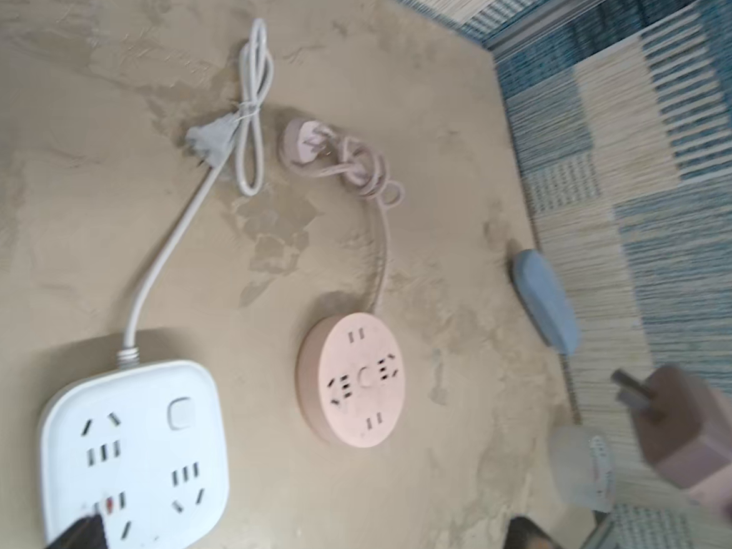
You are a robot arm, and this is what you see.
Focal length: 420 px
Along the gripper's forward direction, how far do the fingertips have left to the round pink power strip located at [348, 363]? Roughly 20.5 cm.
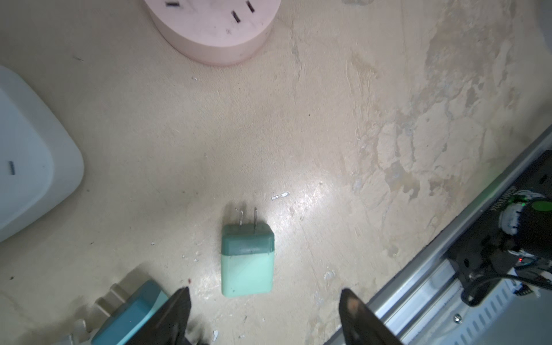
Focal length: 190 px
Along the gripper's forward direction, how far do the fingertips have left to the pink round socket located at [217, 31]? Roughly 9.3 cm.
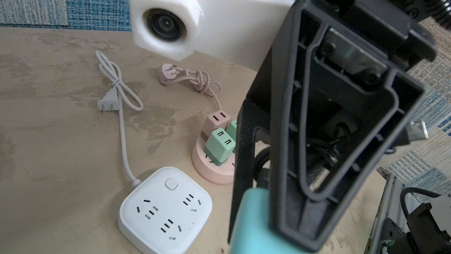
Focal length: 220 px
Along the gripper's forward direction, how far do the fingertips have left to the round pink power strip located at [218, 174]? Roughly 22.0 cm.
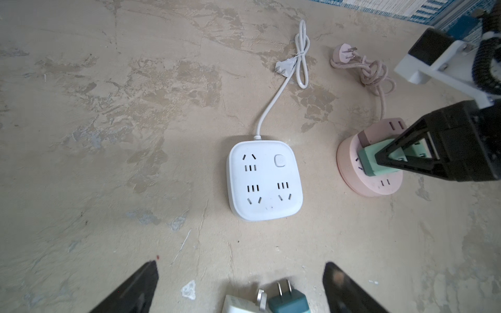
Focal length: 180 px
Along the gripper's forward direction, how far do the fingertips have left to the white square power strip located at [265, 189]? Roughly 11.9 cm.
